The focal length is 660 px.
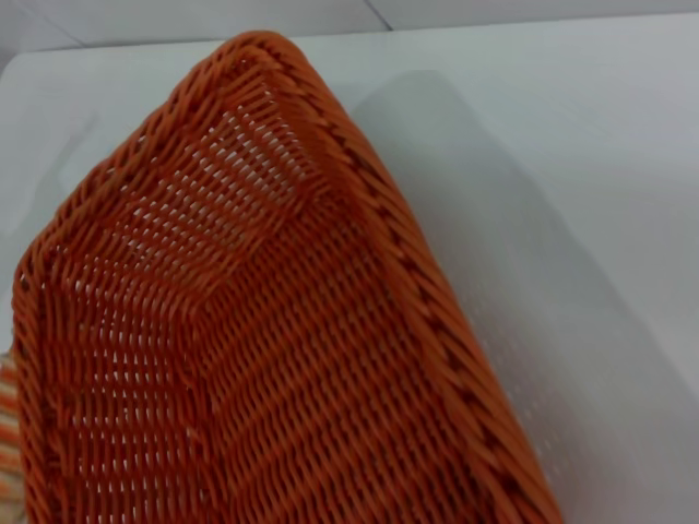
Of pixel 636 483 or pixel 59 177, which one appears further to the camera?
pixel 59 177

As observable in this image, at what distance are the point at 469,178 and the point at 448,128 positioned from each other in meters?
0.034

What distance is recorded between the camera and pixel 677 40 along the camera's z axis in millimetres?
284

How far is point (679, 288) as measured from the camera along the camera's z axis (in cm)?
25.2

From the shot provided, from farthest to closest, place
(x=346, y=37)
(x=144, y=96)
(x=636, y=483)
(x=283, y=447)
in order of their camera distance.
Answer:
(x=144, y=96) > (x=346, y=37) > (x=283, y=447) > (x=636, y=483)

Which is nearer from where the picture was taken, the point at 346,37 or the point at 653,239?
the point at 653,239

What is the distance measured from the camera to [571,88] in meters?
0.305

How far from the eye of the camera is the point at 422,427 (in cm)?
27.6

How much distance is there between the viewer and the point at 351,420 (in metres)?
0.300

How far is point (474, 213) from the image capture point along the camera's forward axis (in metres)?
0.310

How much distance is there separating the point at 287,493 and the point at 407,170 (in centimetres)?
16.9

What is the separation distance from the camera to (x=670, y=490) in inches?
9.11

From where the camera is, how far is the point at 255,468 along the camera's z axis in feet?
1.046

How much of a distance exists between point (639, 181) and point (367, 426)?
155mm

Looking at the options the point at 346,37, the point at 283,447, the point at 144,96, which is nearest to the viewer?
the point at 283,447

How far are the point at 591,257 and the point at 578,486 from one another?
0.090 metres

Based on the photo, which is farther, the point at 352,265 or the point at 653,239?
the point at 352,265

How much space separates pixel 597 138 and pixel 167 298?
243mm

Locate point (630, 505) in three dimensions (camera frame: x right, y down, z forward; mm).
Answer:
(97, 86, 236)

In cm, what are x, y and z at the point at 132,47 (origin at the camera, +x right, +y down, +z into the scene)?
(-18.9, -18.3, 56.3)

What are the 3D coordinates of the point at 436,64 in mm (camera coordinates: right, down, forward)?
(43, -107, 357)

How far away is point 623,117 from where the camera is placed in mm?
287

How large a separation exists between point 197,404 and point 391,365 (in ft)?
0.396
